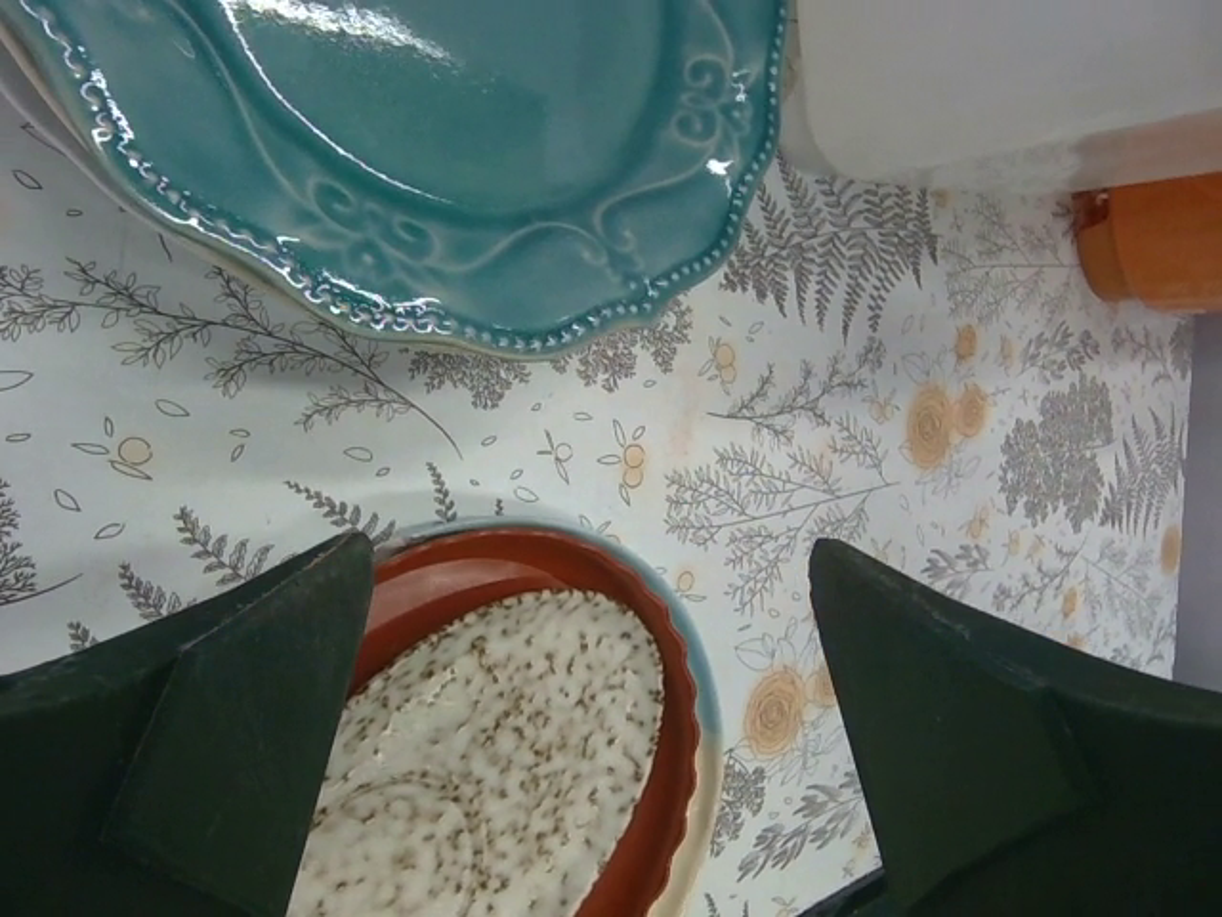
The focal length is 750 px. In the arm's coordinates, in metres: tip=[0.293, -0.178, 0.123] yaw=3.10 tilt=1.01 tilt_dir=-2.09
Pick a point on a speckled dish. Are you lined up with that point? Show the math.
Speckled dish: at (455, 568)
Spot straight below the gripper: (394, 514)
Offset right in the picture ≈ 0.013 m
Offset up in the picture ≈ -0.015 m
Picture right, in the arm's axes = (cos(yaw), sin(yaw)) = (cos(3.10), sin(3.10)) = (-0.999, 0.042)
Picture up, in the arm's axes = (-sin(yaw), cos(yaw)) = (-0.042, -0.999)
Move = offset right · picture right + offset up · picture up = 0.013 · (-0.999, 0.042) + (-0.015) · (-0.042, -0.999) = (-0.012, 0.016) m
Target = tip + move = (0.293, -0.178) + (-0.012, 0.016) = (0.281, -0.162) m
Length of the move = √((-0.012)² + 0.016²) = 0.02000 m
Lined up (within 0.02 m)? 0.02000 ≥ 0.02, so no
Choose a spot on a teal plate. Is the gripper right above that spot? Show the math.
Teal plate: at (493, 176)
Spot straight below the gripper: (394, 514)
Offset right in the picture ≈ 0.003 m
Offset up in the picture ≈ 0.089 m
Picture right, in the arm's axes = (cos(yaw), sin(yaw)) = (cos(3.10), sin(3.10)) = (-0.999, 0.042)
Picture up, in the arm's axes = (-sin(yaw), cos(yaw)) = (-0.042, -0.999)
Move = offset right · picture right + offset up · picture up = 0.003 · (-0.999, 0.042) + 0.089 · (-0.042, -0.999) = (-0.007, -0.089) m
Target = tip + move = (0.293, -0.178) + (-0.007, -0.089) = (0.286, -0.267) m
Length of the move = √((-0.007)² + (-0.089)²) = 0.089 m
Lined up (within 0.02 m)? 0.089 ≥ 0.02, so no
